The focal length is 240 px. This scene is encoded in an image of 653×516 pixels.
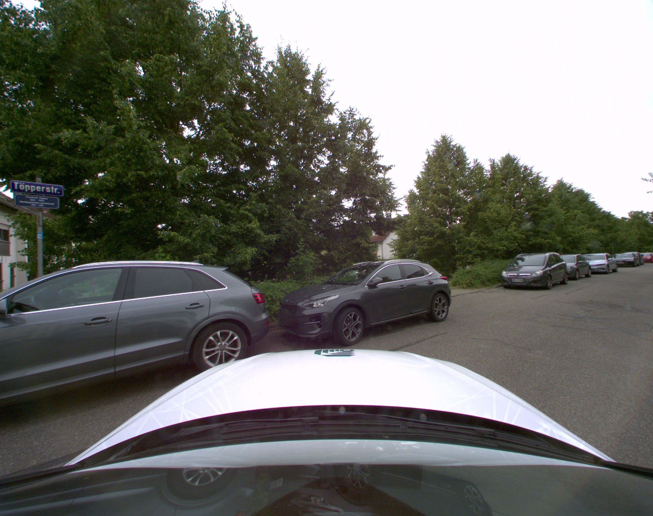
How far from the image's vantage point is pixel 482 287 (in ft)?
38.8

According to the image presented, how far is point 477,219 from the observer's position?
632 inches

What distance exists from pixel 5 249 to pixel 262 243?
24.0 m

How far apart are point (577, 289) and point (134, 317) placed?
1417 cm

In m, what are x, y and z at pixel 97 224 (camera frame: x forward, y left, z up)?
(7.77, 7.43, 1.00)

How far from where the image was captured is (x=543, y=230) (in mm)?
20244

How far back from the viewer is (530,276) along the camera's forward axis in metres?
10.4

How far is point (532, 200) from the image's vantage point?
66.2ft

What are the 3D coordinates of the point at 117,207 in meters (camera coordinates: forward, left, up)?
(7.55, 6.60, 1.49)

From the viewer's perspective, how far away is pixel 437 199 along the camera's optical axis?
16.2 meters

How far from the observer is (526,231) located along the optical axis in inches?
662

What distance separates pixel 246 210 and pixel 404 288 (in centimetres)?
501

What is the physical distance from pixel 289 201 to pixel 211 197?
8.52ft

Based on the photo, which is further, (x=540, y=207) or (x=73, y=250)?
(x=540, y=207)

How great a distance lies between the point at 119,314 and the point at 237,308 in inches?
51.1

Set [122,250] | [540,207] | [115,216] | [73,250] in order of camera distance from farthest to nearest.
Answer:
[540,207] > [73,250] > [115,216] > [122,250]

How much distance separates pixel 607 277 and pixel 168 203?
2165 cm

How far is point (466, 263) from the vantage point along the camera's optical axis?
1526 cm

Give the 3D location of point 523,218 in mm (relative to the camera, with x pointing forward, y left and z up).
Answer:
(20309, -15969, 3163)

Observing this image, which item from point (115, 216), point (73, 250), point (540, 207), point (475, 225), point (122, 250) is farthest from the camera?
point (540, 207)

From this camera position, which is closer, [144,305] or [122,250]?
[144,305]

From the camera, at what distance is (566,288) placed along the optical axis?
1051 centimetres

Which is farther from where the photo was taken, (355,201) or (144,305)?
(355,201)
